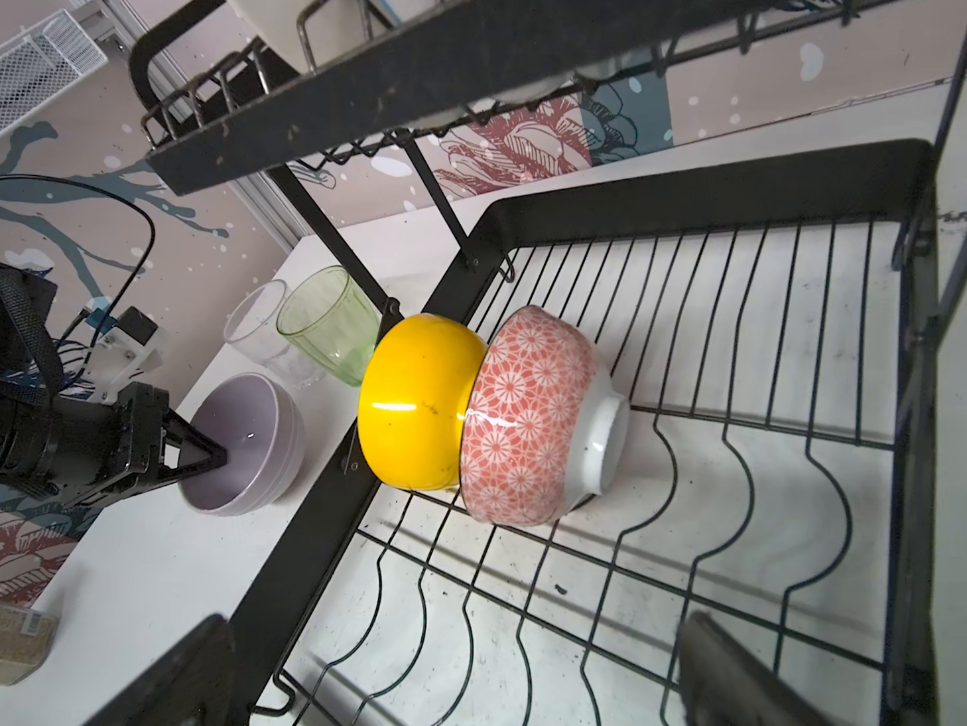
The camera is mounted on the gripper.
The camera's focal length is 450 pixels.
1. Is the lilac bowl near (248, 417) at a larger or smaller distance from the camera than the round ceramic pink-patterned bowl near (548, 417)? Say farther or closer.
farther
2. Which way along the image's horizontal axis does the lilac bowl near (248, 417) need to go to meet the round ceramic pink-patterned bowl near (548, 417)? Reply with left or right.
right
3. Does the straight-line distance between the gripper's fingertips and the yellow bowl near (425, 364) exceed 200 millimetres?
no
